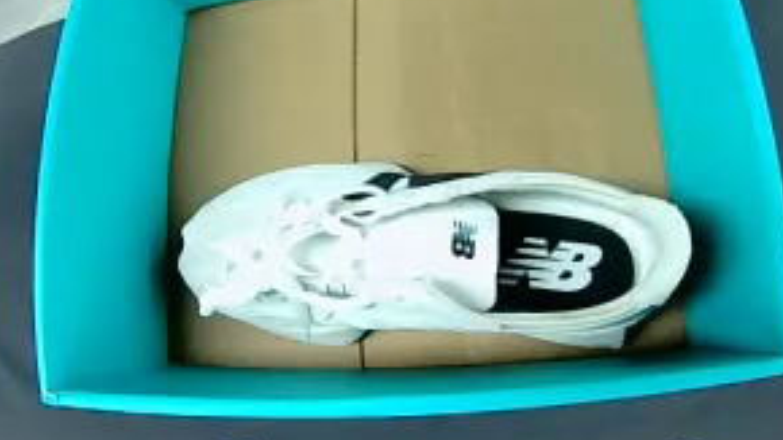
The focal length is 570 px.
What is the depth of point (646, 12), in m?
0.365
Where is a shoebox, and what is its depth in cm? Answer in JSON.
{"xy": [519, 1], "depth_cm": 38.3}
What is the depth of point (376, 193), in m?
0.288
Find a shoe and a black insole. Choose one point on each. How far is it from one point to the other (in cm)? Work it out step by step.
Shoe: at (309, 252), depth ≈ 28.2 cm
Black insole: at (562, 263), depth ≈ 31.3 cm
Gap across the image ≈ 13.4 cm
Depth gap = 31.3 − 28.2 = 3.1 cm
Total distance = √(gap across the image² + depth gap²) = √(13.4² + 3.1²) = 13.8 cm
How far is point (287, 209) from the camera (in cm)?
28.5
